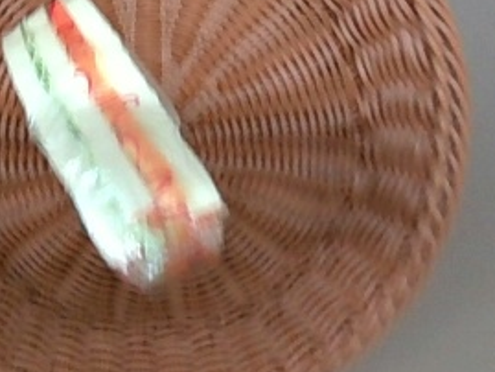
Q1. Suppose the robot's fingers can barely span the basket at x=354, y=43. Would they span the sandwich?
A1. Yes

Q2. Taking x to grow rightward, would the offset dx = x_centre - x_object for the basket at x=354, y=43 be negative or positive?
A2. Negative

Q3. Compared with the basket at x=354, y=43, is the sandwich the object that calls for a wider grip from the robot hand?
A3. No

